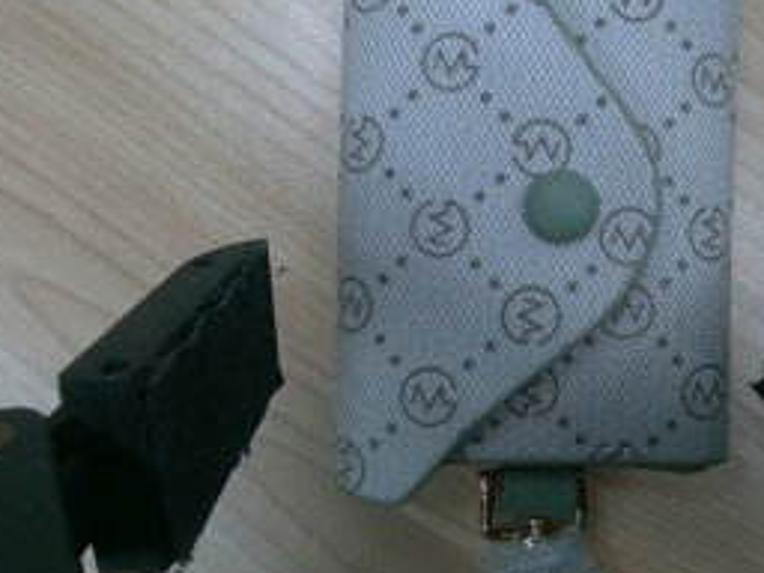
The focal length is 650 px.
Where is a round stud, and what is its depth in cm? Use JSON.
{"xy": [559, 207], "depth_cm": 9.2}
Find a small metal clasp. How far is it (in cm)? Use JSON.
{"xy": [529, 502], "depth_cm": 10.9}
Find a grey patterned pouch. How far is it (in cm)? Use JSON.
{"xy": [538, 174], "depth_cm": 9.4}
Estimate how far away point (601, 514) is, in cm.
11.9
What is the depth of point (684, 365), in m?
0.099
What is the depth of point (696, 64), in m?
0.101
